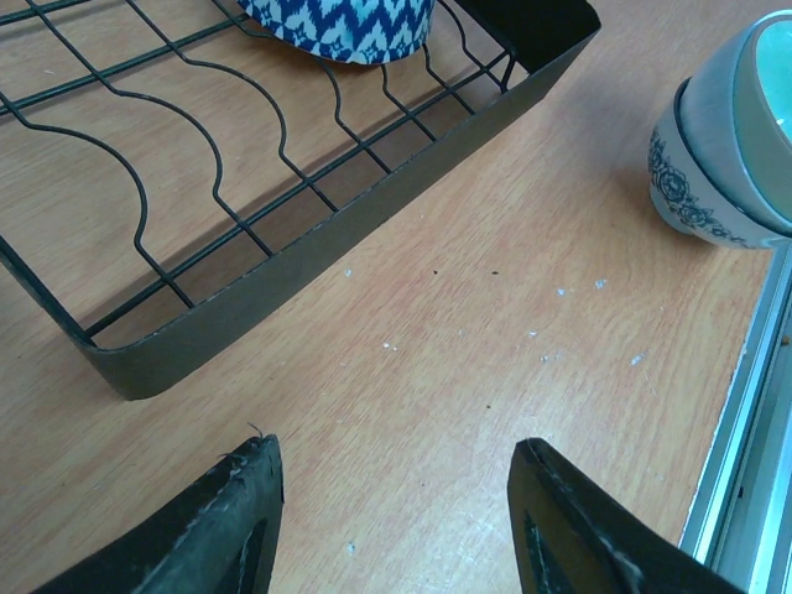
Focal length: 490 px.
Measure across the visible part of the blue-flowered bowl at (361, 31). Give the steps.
True size ≈ 8.3 cm
Edges: (272, 32), (428, 32)
Apparent size = 428 - 272 = 156 px
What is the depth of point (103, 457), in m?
0.166
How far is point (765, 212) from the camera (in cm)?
24.6
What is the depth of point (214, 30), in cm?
25.2
